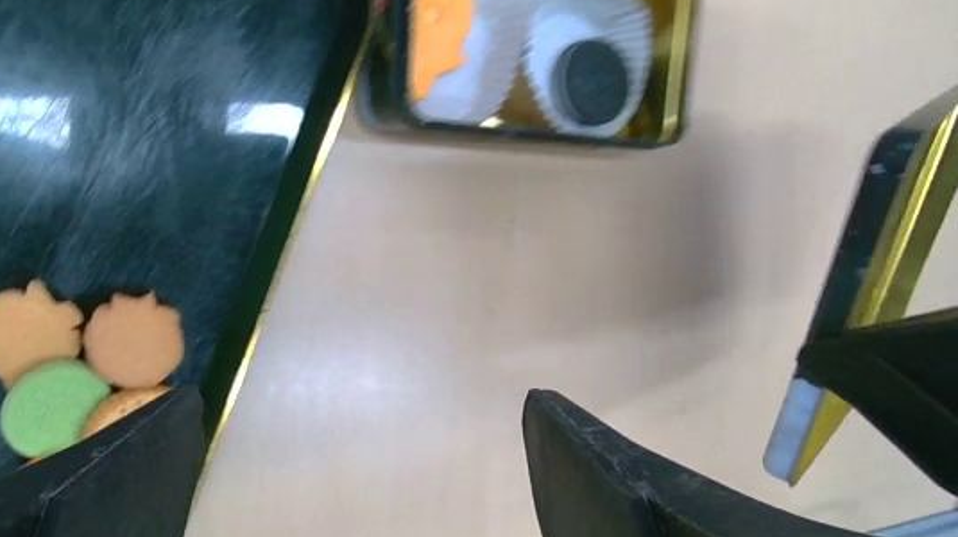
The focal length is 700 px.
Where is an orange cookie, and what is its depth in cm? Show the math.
Position in the image: (131, 337)
Opposite edges: (83, 343), (183, 338)
Apparent span = sqrt((183 - 83)**2 + (343 - 338)**2) = 100 px
Actual span ~ 4.1 cm
Depth = focal length * actual span / apparent span = 700 * 4.1 / 100 = 28.7 cm
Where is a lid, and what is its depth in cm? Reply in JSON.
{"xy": [76, 92], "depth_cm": 28.6}
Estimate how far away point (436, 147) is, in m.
0.37
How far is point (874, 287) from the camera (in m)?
0.27
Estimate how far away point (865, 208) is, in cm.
27.3
